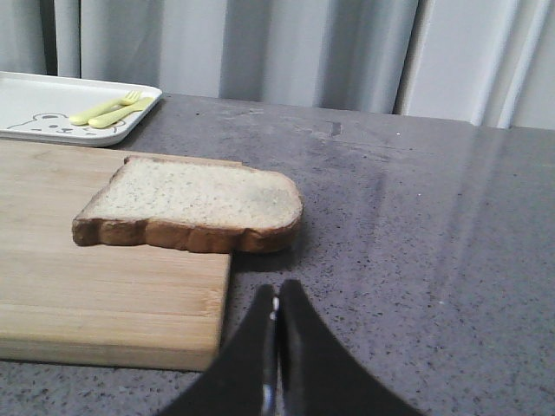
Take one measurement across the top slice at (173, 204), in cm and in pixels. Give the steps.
Real size: about 13.6 cm
Opposite edges: (91, 199), (300, 212)
Size in pixels = sqrt((300 - 91)^2 + (212 - 199)^2) = 209 px
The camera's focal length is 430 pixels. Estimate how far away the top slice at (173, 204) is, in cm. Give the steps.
Distance = focal length * real size / size in pixels = 430 * 13.6 / 209 = 28.0 cm
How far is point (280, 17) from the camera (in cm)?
69.2
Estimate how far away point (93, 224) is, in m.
0.252
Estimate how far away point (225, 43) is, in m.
0.707
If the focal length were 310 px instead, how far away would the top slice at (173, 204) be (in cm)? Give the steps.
Distance = focal length * real size / size in pixels = 310 * 13.6 / 209 = 20.2 cm
